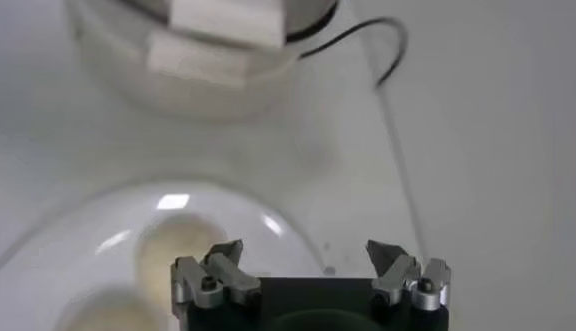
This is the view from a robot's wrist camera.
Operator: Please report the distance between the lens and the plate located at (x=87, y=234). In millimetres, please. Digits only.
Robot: 298
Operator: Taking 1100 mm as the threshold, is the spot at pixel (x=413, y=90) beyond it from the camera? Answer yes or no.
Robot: No.
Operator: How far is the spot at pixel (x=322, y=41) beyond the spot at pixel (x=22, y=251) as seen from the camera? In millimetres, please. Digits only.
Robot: 261
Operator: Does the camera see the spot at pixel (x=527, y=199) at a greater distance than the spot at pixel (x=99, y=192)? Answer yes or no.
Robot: Yes.
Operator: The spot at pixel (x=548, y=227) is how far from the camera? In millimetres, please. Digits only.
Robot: 351
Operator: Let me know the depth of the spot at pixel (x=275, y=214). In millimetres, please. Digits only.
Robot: 374
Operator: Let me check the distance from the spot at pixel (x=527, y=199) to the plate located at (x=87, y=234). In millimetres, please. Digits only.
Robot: 463
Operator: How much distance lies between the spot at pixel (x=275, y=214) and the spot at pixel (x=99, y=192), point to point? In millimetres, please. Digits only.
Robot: 179
